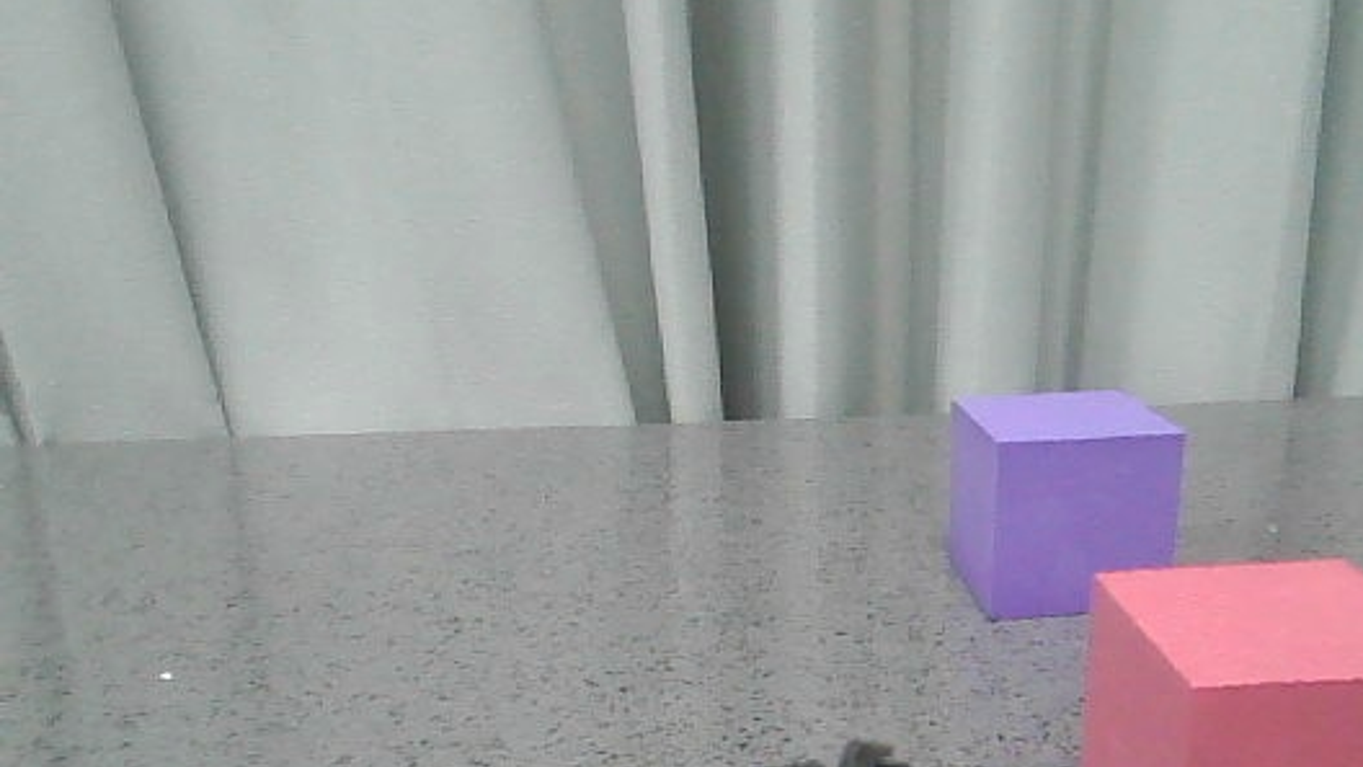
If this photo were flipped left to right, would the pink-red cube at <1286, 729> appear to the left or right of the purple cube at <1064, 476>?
left
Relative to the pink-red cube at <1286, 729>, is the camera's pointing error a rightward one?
no
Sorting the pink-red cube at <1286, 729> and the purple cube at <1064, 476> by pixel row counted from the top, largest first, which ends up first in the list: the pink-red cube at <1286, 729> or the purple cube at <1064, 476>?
the pink-red cube
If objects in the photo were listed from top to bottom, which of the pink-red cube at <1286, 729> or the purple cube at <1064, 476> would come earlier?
the purple cube
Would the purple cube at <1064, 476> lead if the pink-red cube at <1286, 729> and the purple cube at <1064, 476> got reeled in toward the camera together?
no
